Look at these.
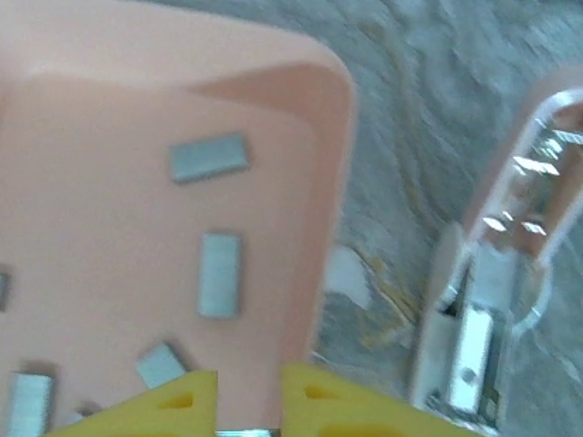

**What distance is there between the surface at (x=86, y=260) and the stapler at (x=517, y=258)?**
0.136 m

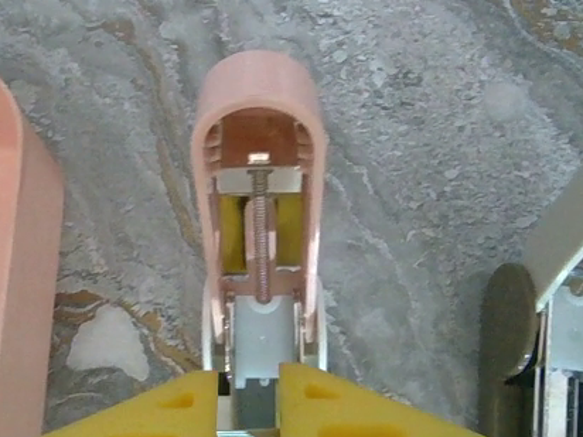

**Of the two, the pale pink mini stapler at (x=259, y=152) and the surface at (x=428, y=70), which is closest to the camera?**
the pale pink mini stapler at (x=259, y=152)

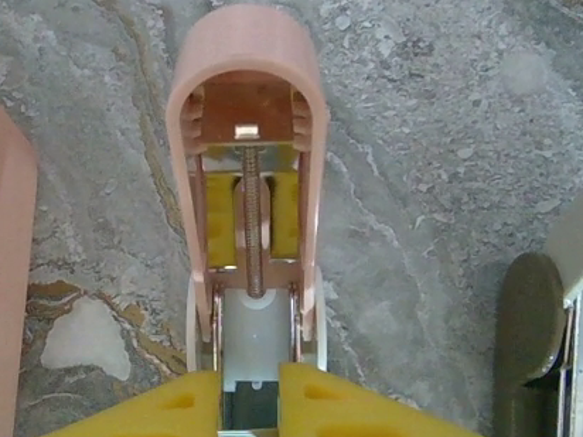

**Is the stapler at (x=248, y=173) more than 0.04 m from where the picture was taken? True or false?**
true

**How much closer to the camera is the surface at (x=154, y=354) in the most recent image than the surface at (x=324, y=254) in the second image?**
0.020 m

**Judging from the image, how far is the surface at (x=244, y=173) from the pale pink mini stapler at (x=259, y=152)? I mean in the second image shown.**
0.005 m

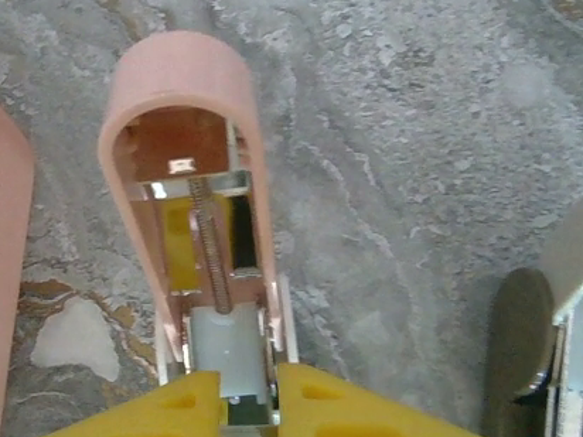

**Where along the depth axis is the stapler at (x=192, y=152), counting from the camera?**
0.074 m

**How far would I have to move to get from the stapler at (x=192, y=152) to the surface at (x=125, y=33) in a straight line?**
0.084 m

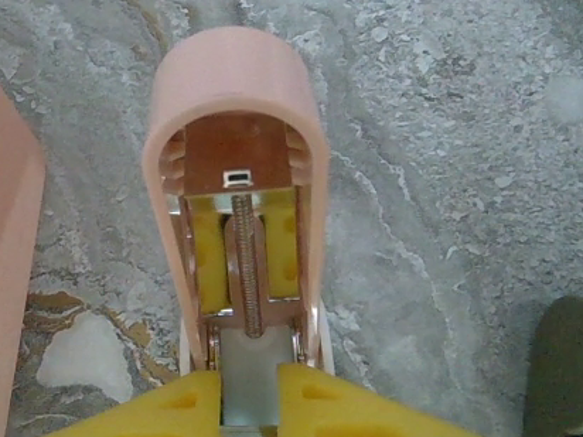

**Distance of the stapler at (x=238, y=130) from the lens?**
0.072 m

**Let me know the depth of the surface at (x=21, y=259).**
0.111 m

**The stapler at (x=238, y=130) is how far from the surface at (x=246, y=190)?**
0.008 m

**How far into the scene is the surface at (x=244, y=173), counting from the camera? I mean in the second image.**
0.093 m

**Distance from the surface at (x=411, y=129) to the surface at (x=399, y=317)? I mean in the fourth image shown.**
0.046 m

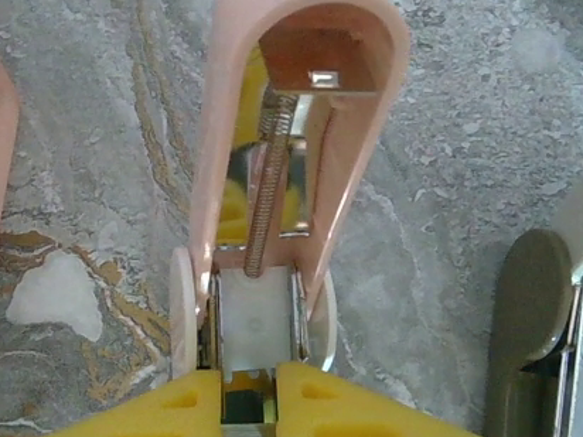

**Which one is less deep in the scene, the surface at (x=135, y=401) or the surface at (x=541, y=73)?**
the surface at (x=135, y=401)

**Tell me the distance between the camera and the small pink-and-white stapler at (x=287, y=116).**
0.070 m

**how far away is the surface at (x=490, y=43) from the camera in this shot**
0.137 m

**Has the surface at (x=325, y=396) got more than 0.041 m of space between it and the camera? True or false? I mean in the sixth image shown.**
true

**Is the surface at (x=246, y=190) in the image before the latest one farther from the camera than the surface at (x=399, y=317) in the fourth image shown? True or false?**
false

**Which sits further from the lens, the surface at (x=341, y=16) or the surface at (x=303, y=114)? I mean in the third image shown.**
the surface at (x=341, y=16)

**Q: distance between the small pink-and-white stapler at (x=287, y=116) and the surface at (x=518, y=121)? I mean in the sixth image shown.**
0.085 m

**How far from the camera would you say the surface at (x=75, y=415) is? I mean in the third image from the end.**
0.126 m

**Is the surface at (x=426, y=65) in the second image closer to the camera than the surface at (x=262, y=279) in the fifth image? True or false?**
false

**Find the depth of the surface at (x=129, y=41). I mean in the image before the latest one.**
0.132 m

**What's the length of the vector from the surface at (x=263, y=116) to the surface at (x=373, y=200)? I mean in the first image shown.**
0.048 m

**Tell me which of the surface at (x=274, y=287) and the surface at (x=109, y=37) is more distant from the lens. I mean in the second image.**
the surface at (x=109, y=37)

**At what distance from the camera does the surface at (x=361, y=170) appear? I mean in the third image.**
0.138 m

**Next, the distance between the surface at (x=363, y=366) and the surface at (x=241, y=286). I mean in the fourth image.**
0.046 m

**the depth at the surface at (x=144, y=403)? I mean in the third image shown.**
0.079 m

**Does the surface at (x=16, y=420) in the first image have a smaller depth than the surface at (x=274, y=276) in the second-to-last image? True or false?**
false

